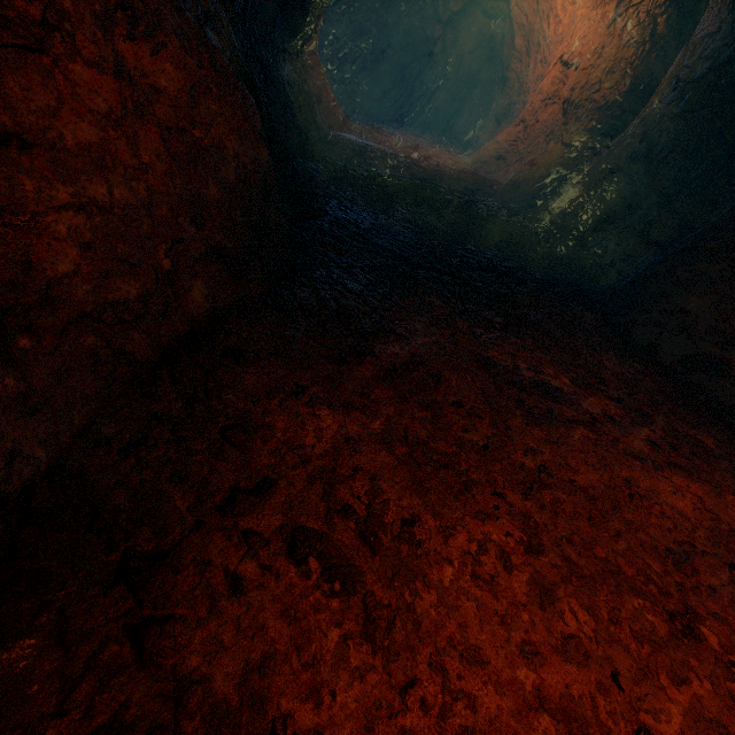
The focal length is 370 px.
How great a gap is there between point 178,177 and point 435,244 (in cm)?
311

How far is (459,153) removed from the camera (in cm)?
1134

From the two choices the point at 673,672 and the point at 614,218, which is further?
the point at 614,218

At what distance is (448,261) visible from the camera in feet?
12.9

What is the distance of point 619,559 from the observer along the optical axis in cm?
159

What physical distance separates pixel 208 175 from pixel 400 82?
14077mm

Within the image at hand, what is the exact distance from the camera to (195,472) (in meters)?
1.34

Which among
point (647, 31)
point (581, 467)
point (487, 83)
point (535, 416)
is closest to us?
point (581, 467)

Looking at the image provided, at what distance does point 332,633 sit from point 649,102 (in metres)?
7.69

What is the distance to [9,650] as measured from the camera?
0.84 metres

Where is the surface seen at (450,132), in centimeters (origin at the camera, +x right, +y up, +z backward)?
(308, 869, -1360)

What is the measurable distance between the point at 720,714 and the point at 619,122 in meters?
7.79

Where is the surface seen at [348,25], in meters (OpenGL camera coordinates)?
(-0.60, 10.78, -11.59)

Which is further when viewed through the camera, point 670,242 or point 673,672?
point 670,242

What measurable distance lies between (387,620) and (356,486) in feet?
1.55

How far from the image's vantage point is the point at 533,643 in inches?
49.7

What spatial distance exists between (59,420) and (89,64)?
126 cm

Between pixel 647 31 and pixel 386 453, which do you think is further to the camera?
pixel 647 31

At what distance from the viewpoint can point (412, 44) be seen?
12.0 meters

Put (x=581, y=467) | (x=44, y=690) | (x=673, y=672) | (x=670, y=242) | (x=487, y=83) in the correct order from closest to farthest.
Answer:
(x=44, y=690) → (x=673, y=672) → (x=581, y=467) → (x=670, y=242) → (x=487, y=83)

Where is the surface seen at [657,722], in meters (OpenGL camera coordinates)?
(0.91, -1.12, -1.16)

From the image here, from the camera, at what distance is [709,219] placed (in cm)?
401

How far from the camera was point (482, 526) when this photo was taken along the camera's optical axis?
1.54 metres
